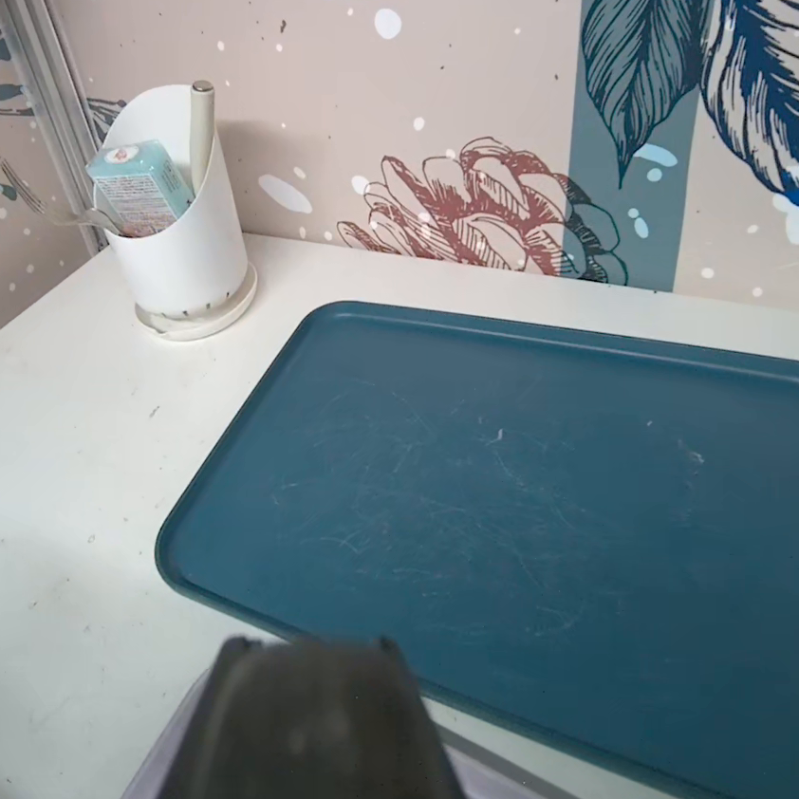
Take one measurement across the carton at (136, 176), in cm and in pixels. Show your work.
True size ≈ 7.5 cm
Edge pixels: (117, 146), (167, 226)
Size in pixels = √((167 - 117)² + (226 - 146)²) = 94 px
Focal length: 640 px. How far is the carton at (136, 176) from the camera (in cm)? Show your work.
Depth = focal length · true size / size in pixels = 640 · 7.5 / 94 = 51.1 cm
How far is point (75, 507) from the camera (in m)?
0.441
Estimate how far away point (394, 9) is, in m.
0.524
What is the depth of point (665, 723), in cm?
27.9
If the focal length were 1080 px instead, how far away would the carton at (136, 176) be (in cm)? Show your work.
Depth = focal length · true size / size in pixels = 1080 · 7.5 / 94 = 86.2 cm
